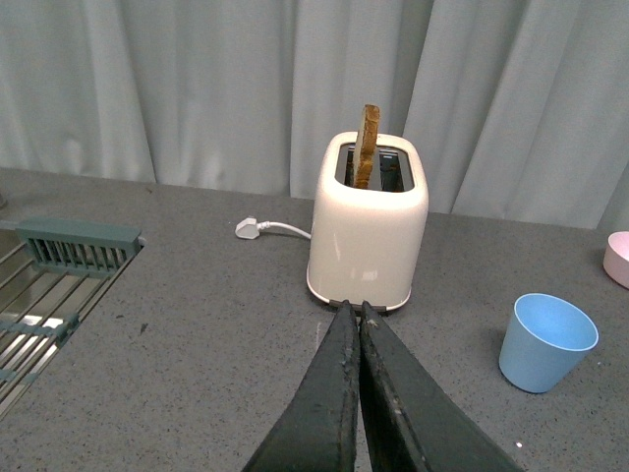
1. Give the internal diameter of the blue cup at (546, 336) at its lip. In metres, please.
0.07
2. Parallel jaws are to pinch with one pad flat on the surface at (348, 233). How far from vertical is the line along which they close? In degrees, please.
88
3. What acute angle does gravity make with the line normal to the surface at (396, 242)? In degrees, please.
89
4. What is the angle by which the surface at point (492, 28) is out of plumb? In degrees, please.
2
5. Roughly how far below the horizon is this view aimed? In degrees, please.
32
